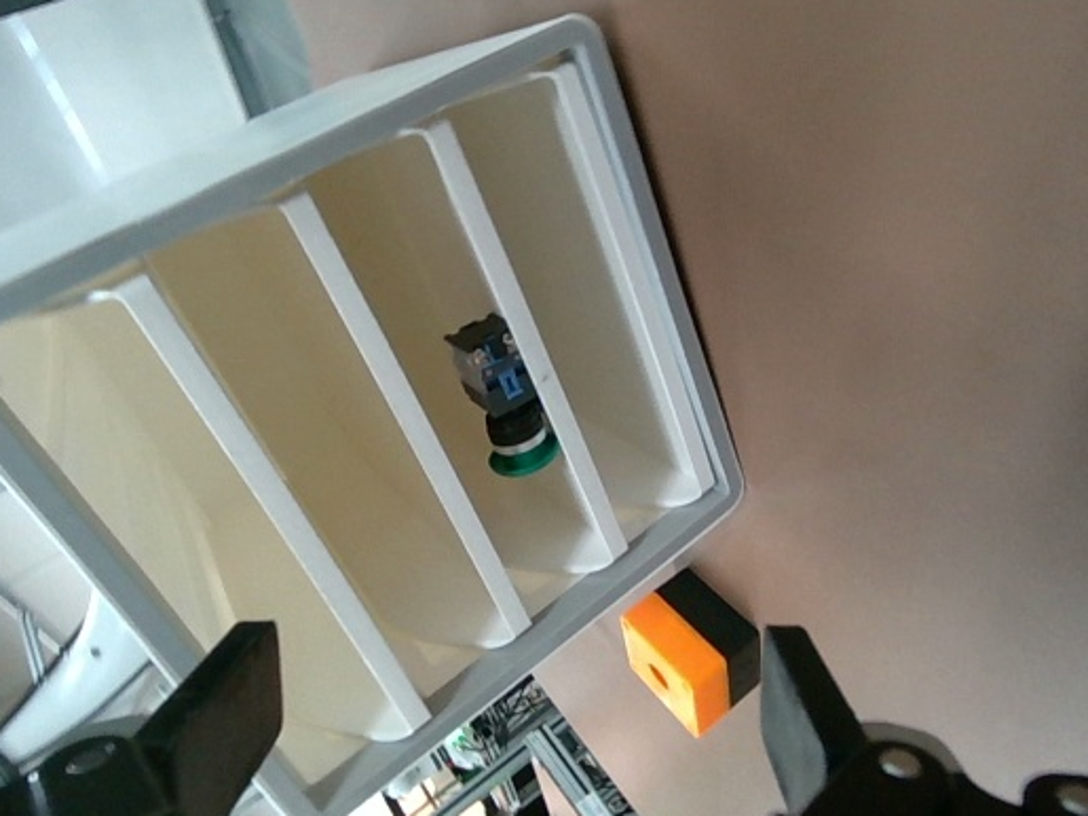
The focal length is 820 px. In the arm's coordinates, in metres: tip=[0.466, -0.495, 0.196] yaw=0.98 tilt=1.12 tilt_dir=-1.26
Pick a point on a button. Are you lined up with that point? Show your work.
Button: pixel (512, 417)
Where the gripper would land if it went straight down: (1063, 241)
Offset right in the image ~ -0.157 m
Offset up in the image ~ -0.167 m
Image right, in the arm's axes = (cos(yaw), sin(yaw)) = (cos(0.98), sin(0.98)) = (0.557, 0.830)
Image up, in the arm's axes = (-sin(yaw), cos(yaw)) = (-0.830, 0.557)
Move = offset right * image right + offset up * image up = -0.157 * (0.557, 0.830) + (-0.167) * (-0.830, 0.557) = (0.051, -0.223) m
New position = tip + move = (0.466, -0.495) + (0.051, -0.223) = (0.517, -0.718) m
Distance to move = sqrt(0.051**2 + (-0.223)**2) = 0.229 m
Lined up (within 0.02 m)? 0.229 >= 0.02, so no
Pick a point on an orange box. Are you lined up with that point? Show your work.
Orange box: pixel (687, 652)
Where the gripper would land if it went straight down: (1063, 241)
Offset right in the image ~ -0.062 m
Offset up in the image ~ -0.388 m
Image right, in the arm's axes = (cos(yaw), sin(yaw)) = (cos(0.98), sin(0.98)) = (0.557, 0.830)
Image up, in the arm's axes = (-sin(yaw), cos(yaw)) = (-0.830, 0.557)
Move = offset right * image right + offset up * image up = -0.062 * (0.557, 0.830) + (-0.388) * (-0.830, 0.557) = (0.288, -0.268) m
New position = tip + move = (0.466, -0.495) + (0.288, -0.268) = (0.754, -0.763) m
Distance to move = sqrt(0.288**2 + (-0.268)**2) = 0.393 m
Lined up (within 0.02 m)? 0.393 >= 0.02, so no
